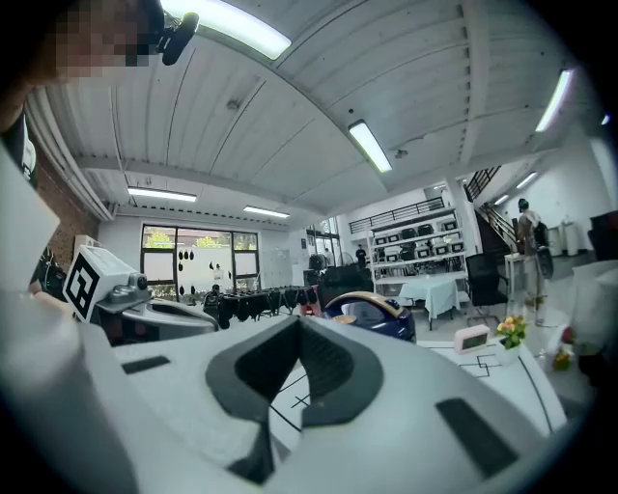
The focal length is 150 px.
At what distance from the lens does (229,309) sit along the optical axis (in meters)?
1.466

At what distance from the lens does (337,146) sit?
189.7cm

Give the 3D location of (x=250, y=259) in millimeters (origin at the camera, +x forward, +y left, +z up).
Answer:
(4625, 1635, -387)

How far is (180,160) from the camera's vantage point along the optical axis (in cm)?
162.5

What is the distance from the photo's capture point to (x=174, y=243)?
318.0cm

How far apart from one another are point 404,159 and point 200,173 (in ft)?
11.924

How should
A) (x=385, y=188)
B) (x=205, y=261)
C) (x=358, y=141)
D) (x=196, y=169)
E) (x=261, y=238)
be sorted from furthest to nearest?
1. (x=261, y=238)
2. (x=205, y=261)
3. (x=385, y=188)
4. (x=196, y=169)
5. (x=358, y=141)

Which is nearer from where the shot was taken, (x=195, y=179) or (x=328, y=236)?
(x=195, y=179)

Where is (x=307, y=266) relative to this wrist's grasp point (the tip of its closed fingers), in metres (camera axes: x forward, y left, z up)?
(5.222, -0.258, -0.669)

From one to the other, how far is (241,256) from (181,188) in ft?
8.714

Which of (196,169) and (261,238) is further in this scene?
(261,238)

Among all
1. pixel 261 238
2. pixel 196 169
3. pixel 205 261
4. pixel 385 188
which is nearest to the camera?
pixel 196 169

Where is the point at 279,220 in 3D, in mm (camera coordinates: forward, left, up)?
(4877, 718, 910)

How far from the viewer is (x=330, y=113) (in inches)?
53.05

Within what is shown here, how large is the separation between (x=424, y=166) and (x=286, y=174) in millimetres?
2873

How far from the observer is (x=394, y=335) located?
229 millimetres

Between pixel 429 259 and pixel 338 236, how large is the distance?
364.3 cm

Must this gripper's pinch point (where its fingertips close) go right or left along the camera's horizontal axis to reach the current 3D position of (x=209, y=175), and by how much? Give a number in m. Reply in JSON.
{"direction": "left", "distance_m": 1.571}

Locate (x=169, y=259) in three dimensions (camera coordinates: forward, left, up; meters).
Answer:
(3.060, 3.433, -0.310)

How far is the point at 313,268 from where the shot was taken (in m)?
5.334

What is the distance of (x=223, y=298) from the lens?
1.474 m

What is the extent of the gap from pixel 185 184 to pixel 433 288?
4.212 meters

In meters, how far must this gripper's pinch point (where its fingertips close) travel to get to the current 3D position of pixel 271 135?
2.162

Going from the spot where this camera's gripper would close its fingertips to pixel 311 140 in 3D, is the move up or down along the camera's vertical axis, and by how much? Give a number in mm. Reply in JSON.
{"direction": "up", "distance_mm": 1542}

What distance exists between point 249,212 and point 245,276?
1998 mm

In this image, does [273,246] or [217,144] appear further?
[273,246]

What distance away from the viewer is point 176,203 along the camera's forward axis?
2683mm
